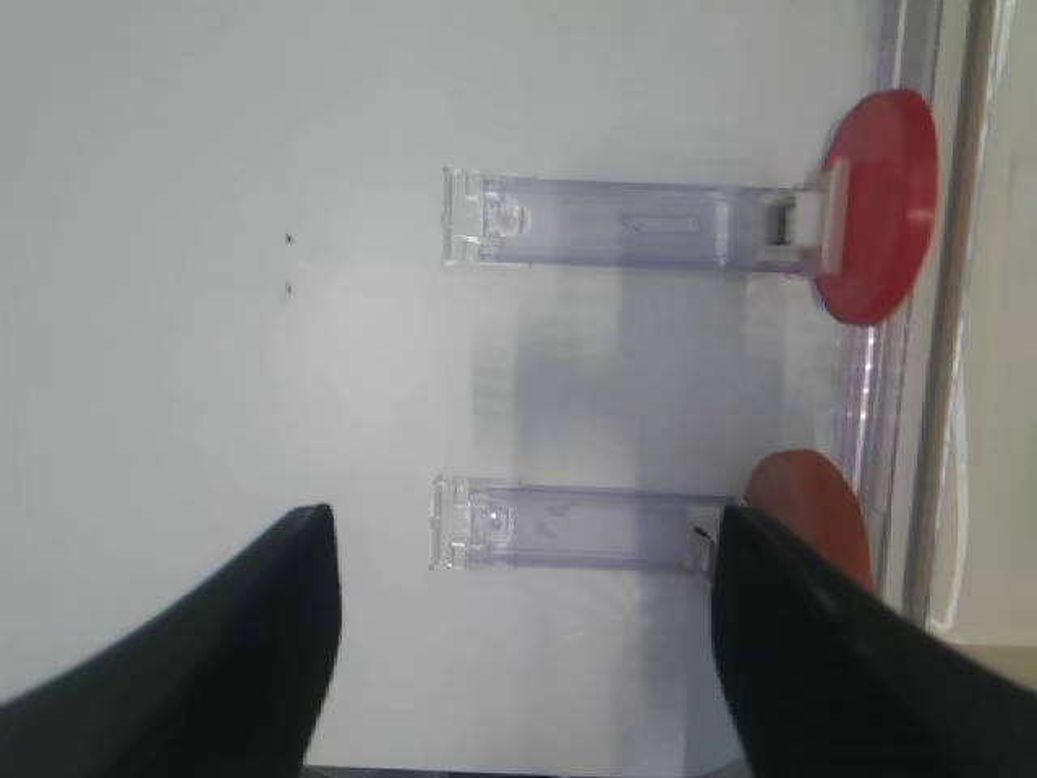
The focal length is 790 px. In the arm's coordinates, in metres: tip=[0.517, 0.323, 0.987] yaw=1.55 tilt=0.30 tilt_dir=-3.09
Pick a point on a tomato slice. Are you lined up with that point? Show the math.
Tomato slice: pixel (875, 205)
Where the gripper would land: (529, 385)
Offset right in the picture ≈ 0.113 m
Offset up in the picture ≈ 0.065 m
Picture right, in the arm's axes = (cos(yaw), sin(yaw)) = (cos(1.55), sin(1.55)) = (0.021, 1.000)
Picture up, in the arm's axes = (-sin(yaw), cos(yaw)) = (-1.000, 0.021)
Move = offset right · picture right + offset up · picture up = 0.113 · (0.021, 1.000) + 0.065 · (-1.000, 0.021) = (-0.063, 0.114) m
New position = tip + move = (0.517, 0.323) + (-0.063, 0.114) = (0.454, 0.437) m
Distance to move = √((-0.063)² + 0.114²) = 0.130 m
Lined up (within 0.02 m)? 0.130 ≥ 0.02, so no
